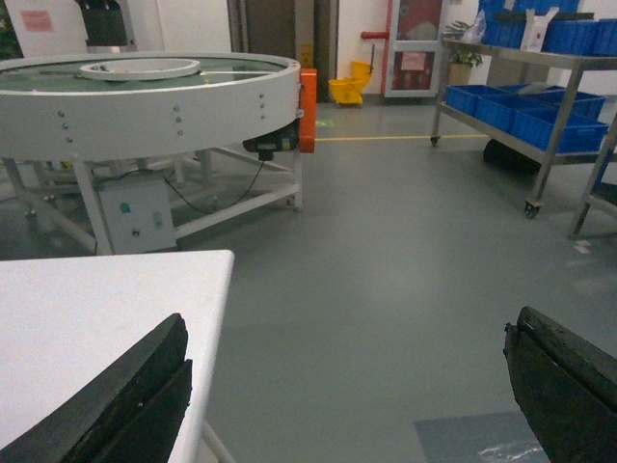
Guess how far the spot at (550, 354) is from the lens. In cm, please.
8.6 cm
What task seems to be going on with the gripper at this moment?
No clear task; the gripper is empty
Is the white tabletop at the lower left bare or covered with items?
The visible part of the white tabletop is bare.
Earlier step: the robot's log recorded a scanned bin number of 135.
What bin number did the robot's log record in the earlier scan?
The recorded bin number was 135.
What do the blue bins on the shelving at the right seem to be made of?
Plastic
